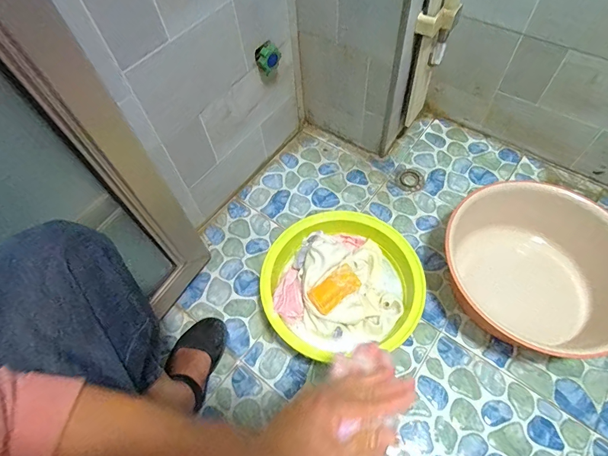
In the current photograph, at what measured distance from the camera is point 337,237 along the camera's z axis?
0.809 meters

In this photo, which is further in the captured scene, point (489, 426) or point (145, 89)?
point (489, 426)

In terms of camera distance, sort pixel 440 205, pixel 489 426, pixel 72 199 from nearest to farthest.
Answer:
pixel 72 199
pixel 489 426
pixel 440 205

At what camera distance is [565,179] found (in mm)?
967

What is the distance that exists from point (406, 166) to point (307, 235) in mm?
393

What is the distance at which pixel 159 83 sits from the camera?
607 millimetres

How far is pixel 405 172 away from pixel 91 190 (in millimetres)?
749

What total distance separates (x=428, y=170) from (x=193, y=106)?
2.055 ft

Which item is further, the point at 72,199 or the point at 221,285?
the point at 221,285

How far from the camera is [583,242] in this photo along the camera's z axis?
2.320 ft

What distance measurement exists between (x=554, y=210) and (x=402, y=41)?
468mm

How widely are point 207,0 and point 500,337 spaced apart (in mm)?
816

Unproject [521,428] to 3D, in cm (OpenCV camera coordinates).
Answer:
(39.9, 36.7, 65.7)

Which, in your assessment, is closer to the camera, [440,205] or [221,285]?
[221,285]

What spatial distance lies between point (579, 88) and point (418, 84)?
37.1 centimetres

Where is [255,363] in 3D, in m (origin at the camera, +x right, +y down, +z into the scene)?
(-0.100, 0.280, 0.740)

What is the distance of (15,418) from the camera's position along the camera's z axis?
26.3cm

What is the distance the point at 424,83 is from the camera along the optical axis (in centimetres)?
89.8

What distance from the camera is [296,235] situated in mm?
768

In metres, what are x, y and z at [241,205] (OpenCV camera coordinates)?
(-0.163, -0.058, 0.934)

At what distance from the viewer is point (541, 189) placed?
29.13 inches

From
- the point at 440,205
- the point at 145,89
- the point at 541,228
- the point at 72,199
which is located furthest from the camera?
the point at 440,205

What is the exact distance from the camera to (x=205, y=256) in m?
0.835
